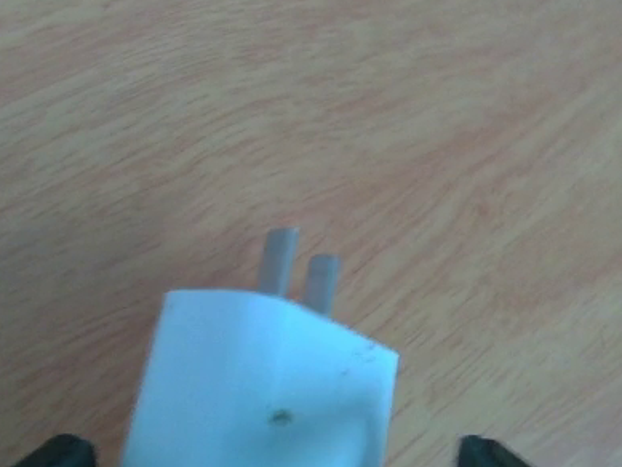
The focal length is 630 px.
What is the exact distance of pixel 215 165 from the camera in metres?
0.133

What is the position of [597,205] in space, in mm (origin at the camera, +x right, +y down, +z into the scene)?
(72, -7, 163)

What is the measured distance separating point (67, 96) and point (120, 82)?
0.45 inches

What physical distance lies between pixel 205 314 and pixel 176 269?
0.127 feet

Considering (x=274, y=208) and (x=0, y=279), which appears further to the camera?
(x=274, y=208)

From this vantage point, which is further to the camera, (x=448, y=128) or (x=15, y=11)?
(x=448, y=128)

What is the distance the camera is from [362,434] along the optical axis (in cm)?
9.1

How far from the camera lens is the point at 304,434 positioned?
0.084 meters

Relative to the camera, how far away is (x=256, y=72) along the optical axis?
0.142 m

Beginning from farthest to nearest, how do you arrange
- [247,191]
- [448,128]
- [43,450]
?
[448,128] > [247,191] > [43,450]

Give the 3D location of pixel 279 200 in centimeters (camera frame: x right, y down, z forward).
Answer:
(-0.7, -0.7, 13.6)

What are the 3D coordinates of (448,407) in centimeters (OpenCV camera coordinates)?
(2.9, 3.7, 13.6)

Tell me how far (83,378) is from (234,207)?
4.6 cm

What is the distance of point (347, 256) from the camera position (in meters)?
0.137

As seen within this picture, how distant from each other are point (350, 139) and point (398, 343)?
0.154 feet

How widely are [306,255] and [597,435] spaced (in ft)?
0.260

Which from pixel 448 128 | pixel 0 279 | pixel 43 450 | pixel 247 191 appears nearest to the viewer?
pixel 43 450

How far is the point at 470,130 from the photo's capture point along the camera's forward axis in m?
0.156

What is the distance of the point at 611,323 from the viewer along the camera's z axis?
0.155m

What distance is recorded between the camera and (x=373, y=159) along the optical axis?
14.5 centimetres

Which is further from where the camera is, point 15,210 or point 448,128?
point 448,128

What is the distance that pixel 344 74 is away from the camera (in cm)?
14.9

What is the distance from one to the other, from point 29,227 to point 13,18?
0.149ft
